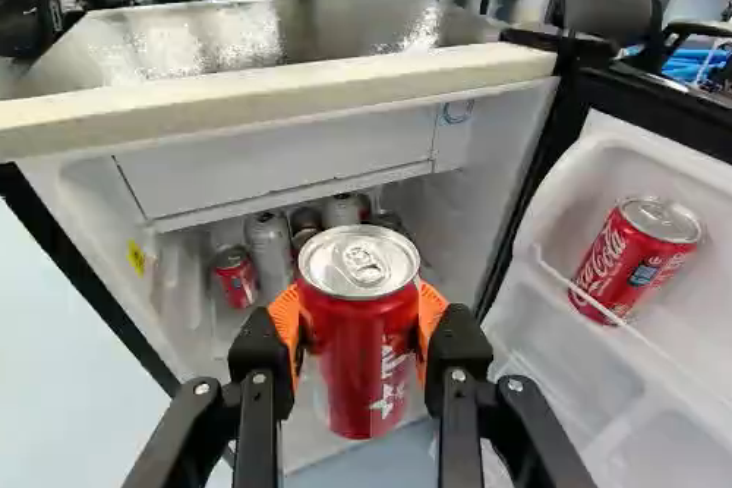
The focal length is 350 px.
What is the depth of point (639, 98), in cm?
26.0
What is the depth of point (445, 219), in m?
0.519
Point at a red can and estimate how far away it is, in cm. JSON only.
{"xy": [233, 267], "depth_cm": 51.1}
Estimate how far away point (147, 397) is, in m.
0.850
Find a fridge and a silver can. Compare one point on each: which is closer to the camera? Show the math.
Fridge: pixel (502, 161), depth ~ 38.3 cm
Silver can: pixel (343, 208), depth ~ 53.9 cm
Comparison: 38.3 < 53.9
Closer to the camera: fridge
